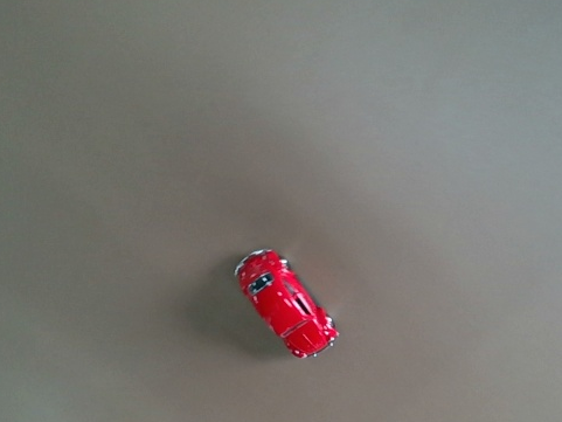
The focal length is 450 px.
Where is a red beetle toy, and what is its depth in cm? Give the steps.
Position in the image: (271, 285)
Opposite edges: (247, 255), (321, 350)
Apparent size = √((321 − 247)² + (350 − 255)²) = 120 px
Physical size ≈ 10.5 cm
Distance = focal length × physical size ÷ apparent size = 450 × 10.5 ÷ 120 = 39.4 cm
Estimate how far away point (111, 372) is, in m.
0.465
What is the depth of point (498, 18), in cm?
32.6
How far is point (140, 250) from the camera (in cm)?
41.8
